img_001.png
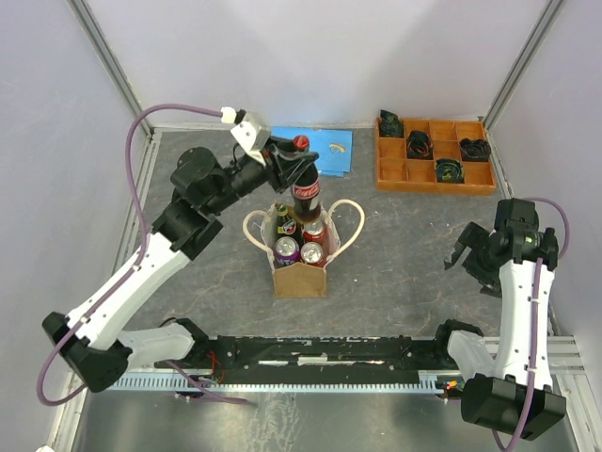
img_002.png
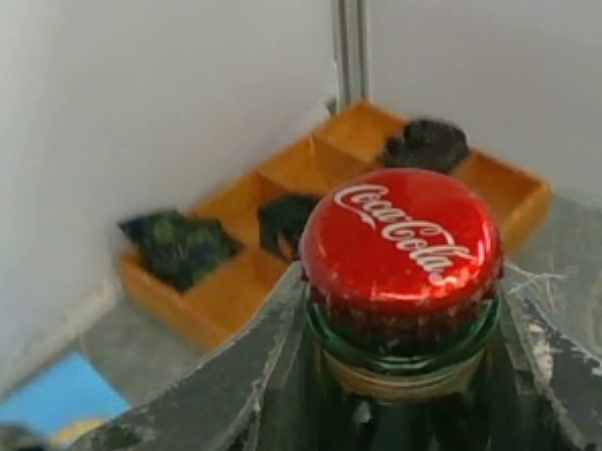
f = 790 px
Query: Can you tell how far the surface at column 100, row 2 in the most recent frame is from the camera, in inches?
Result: It's 26.3 inches away.
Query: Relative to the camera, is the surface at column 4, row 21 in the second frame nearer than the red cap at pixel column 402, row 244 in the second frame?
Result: No
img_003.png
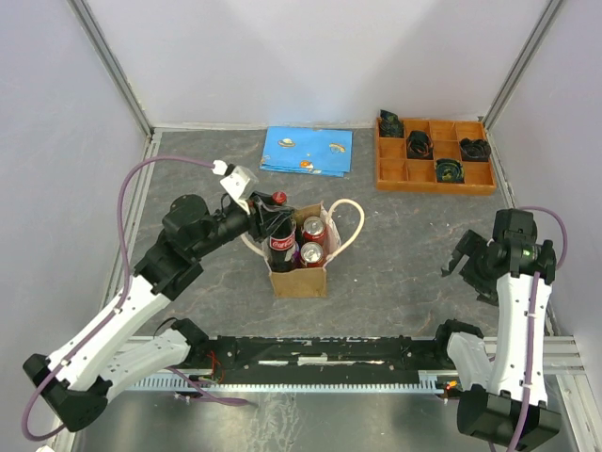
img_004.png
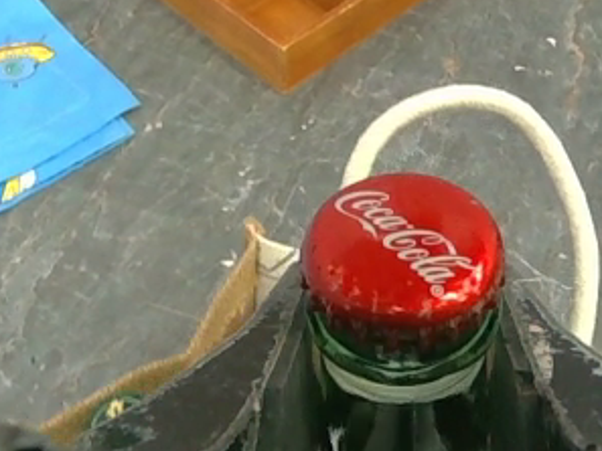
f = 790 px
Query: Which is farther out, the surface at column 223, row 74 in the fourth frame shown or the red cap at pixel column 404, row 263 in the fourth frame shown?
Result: That would be the surface at column 223, row 74 in the fourth frame shown.
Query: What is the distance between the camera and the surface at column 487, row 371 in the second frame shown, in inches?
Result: I'd estimate 3.6 inches.
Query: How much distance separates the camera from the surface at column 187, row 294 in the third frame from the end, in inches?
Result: 28.3 inches from the camera.
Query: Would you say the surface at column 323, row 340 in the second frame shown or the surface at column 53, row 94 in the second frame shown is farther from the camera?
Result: I think the surface at column 53, row 94 in the second frame shown.
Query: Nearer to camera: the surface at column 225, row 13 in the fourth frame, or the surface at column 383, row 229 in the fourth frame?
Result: The surface at column 383, row 229 in the fourth frame is nearer the lens.
